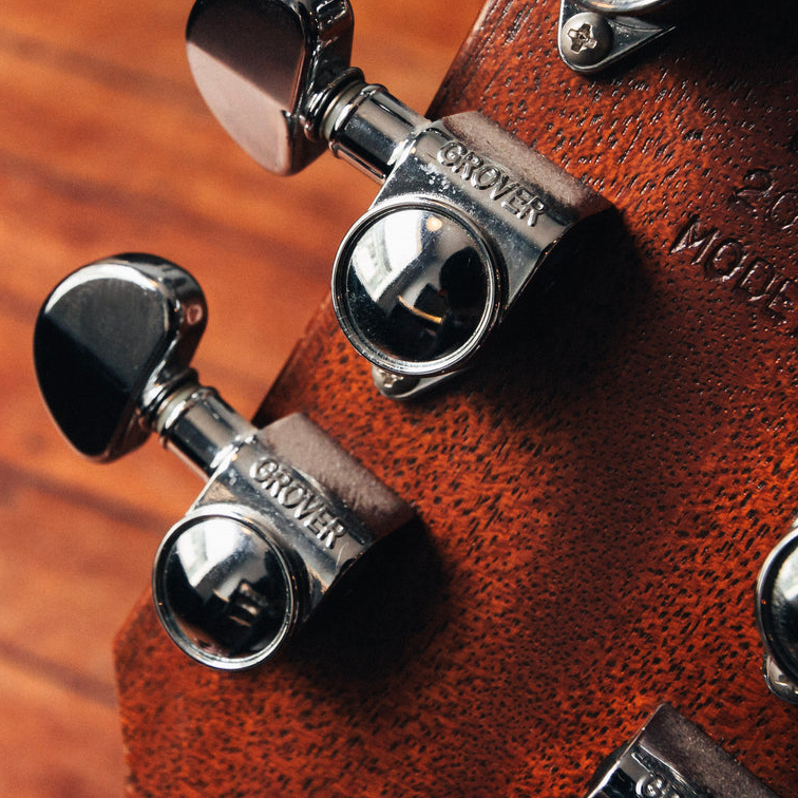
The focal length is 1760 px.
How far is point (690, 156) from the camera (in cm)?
15.4
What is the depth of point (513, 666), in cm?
16.5
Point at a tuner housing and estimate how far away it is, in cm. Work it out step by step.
Location: (247, 469)
Edges: (72, 274), (311, 611)
Size in pixels = sqrt((311 - 72)^2 + (611 - 274)^2) = 413 px
Physical size: about 3.9 cm
Depth = focal length * physical size / size in pixels = 1760 * 3.9 / 413 = 16.6 cm
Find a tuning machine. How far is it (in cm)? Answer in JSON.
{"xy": [420, 165], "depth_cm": 15.3}
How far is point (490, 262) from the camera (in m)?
0.146
